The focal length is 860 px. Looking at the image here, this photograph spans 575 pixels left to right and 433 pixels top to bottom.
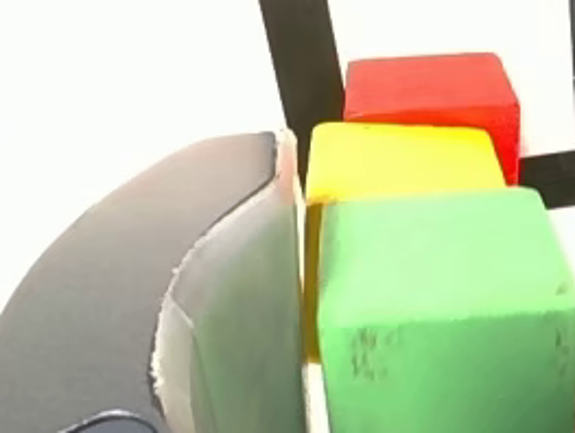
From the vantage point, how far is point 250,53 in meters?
0.23

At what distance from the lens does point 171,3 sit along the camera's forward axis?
229 mm

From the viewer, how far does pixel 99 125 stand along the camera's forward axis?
0.25 m

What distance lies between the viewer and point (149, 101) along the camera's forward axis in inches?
9.55

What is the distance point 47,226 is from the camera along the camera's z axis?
26.6 cm

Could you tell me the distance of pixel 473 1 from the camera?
0.22 metres
